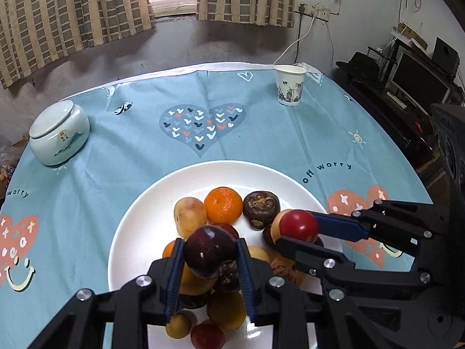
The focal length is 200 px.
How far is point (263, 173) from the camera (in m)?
0.248
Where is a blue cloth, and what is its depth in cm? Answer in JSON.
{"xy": [60, 215], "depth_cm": 24.3}
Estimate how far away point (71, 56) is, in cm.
64.3
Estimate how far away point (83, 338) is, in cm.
4.1
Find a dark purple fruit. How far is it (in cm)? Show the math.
Location: (210, 245)
Endpoints: (190, 267), (228, 232)
Apparent size = √((228 − 190)² + (267 − 232)²) = 52 px
Physical size ≈ 3.0 cm
Distance = focal length × physical size / apparent size = 200 × 3.0 / 52 = 11.5 cm
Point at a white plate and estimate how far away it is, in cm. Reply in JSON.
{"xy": [146, 227], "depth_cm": 22.4}
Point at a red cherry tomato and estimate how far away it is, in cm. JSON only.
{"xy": [297, 224], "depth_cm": 13.1}
